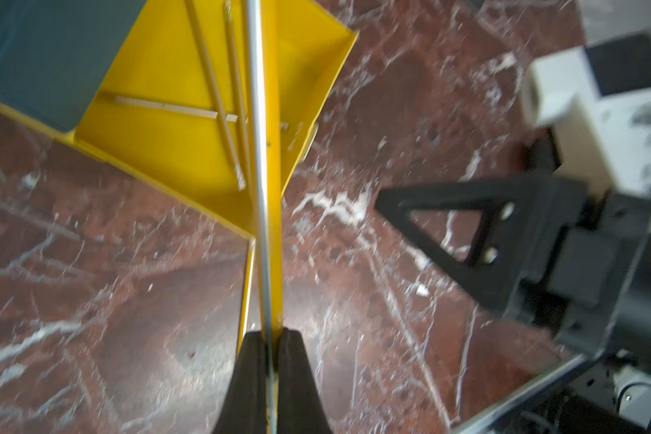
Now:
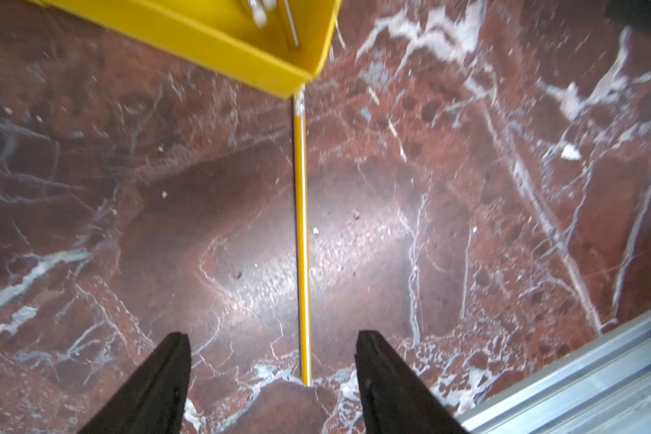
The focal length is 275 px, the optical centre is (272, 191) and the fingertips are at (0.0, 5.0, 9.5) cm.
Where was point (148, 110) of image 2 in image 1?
[153, 228]
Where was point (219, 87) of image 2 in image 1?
[203, 220]
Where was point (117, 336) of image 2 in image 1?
[84, 398]
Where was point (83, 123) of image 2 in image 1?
[106, 230]
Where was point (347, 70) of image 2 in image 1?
[286, 220]
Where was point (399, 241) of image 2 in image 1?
[310, 339]
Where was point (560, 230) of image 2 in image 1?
[418, 343]
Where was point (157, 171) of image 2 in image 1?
[149, 269]
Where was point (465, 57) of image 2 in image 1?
[357, 223]
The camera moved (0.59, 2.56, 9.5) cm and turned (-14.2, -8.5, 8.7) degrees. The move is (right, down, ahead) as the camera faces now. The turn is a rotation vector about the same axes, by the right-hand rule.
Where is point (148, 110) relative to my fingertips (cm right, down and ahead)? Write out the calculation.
Same point in image 1: (153, 228)
Lens distortion: small, but non-square pixels can throw off triangulation
Depth by eye ≈ 16.0 cm
Right of the camera ≈ -7.2 cm
Down from the camera ≈ -4.4 cm
From the fingertips = (right, down, depth) - fingertips = (-7.2, -4.4, 16.0) - (0.0, 5.0, 9.5) = (-7.2, -9.4, 6.5) cm
Between the fingers? no
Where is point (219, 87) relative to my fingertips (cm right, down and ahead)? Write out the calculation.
Same point in image 1: (203, 220)
Lens distortion: small, but non-square pixels can throw off triangulation
Depth by eye ≈ 16.3 cm
Right of the camera ≈ -3.1 cm
Down from the camera ≈ -5.8 cm
From the fingertips = (right, down, depth) - fingertips = (-3.1, -5.8, 16.3) - (0.0, 5.0, 9.5) = (-3.1, -10.8, 6.8) cm
Between the fingers? no
